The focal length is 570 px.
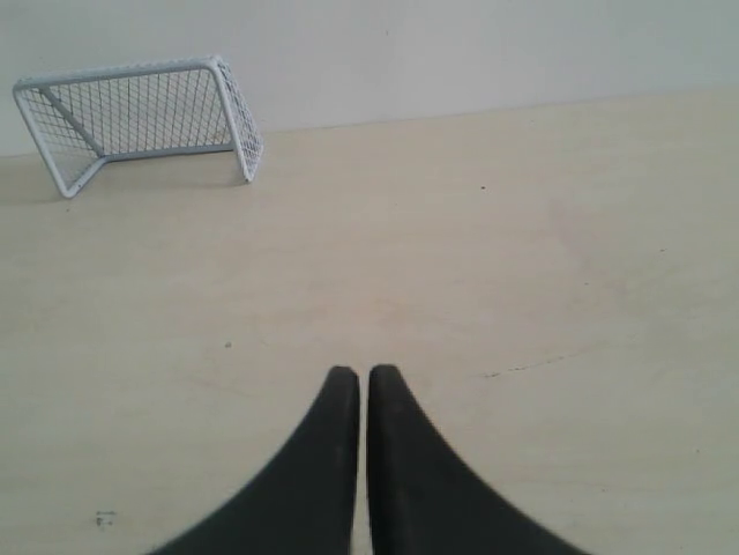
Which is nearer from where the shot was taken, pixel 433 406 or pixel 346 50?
pixel 433 406

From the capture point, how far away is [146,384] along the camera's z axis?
37.7cm

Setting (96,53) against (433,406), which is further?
(96,53)

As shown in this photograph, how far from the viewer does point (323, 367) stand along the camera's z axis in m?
0.369

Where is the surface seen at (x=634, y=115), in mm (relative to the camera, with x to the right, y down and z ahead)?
(290, -152, 625)

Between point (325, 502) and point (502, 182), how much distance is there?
499 mm

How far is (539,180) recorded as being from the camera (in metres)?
0.531

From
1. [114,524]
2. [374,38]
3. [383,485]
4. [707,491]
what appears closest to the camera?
[383,485]

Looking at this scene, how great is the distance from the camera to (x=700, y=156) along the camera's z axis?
53.2cm

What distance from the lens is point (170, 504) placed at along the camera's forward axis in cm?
30.2

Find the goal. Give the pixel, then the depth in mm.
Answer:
(140, 116), 671 mm

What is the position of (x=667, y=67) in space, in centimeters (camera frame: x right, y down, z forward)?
(33.5, -20.8, 64.1)

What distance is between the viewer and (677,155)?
54.0 cm

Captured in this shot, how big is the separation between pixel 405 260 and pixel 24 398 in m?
0.283

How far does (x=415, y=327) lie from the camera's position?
0.389 m

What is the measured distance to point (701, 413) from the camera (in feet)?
1.008

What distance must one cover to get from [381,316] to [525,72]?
39.1 centimetres

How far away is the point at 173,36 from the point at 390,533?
676 mm
